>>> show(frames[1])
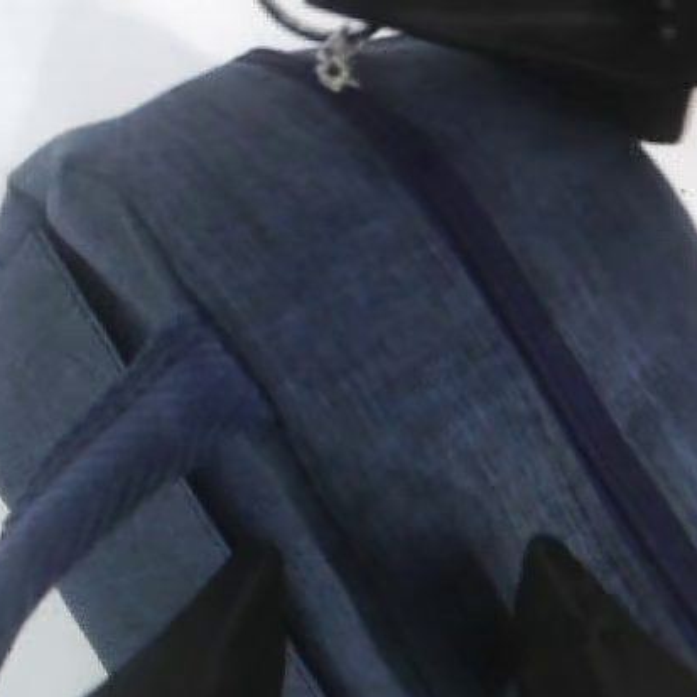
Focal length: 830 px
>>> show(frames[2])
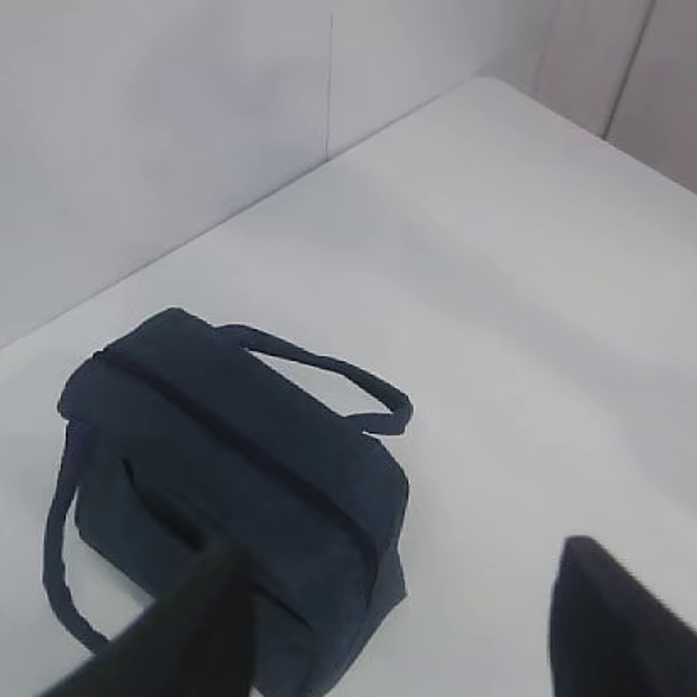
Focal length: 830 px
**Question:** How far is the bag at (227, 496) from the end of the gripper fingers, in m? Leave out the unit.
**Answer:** 0.350

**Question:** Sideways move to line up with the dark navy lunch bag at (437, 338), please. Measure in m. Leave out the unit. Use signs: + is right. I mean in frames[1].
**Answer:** 0.005

